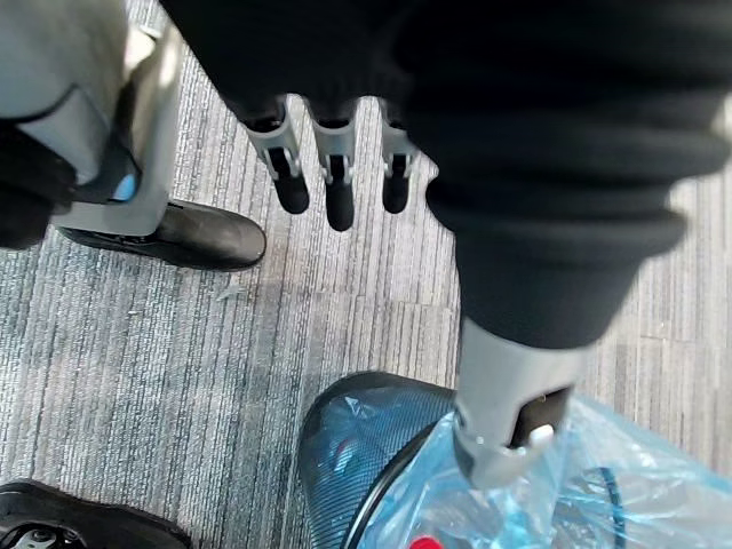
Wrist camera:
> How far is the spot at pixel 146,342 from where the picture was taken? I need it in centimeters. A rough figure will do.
38 centimeters, roughly.
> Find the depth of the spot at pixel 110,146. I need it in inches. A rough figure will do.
It's roughly 5 inches from the lens.
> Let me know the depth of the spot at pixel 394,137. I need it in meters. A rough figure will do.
Looks like 0.14 meters.
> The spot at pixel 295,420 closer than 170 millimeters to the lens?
Nope
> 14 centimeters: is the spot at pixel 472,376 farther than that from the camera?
Nope
